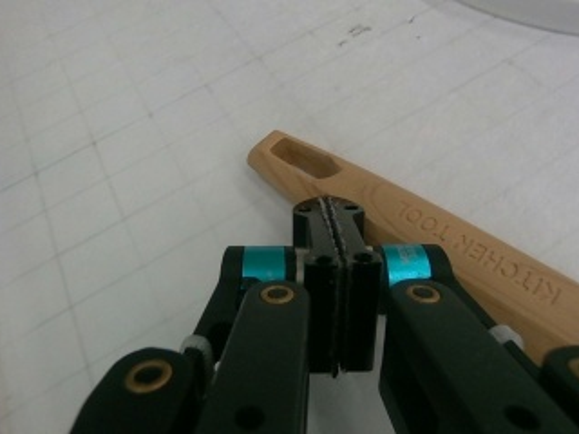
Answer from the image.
1. Distance of the handle located at (464, 259) from the lens? Give it in centimeters. Digits only.
8.8
2. Pixel (58, 55) is how far from the camera? Give it in centimeters. Digits only.
17.6
3. How much further away from here is pixel (37, 322) than pixel (359, 386)? Give it in centimeters. Digits only.
2.3
4. Depth of pixel (371, 360) from the viewer? Give it in centimeters. Digits only.
7.8
5. I'm trying to figure out if pixel (169, 319) or pixel (491, 85) is closer to the camera. Which?
pixel (169, 319)
6. what's the real distance pixel (58, 55) to the handle located at (464, 259)
Give it in centimeters. Digits only.
18.8
7. what depth is pixel (274, 163) at
Give it in centimeters. Digits only.
12.4
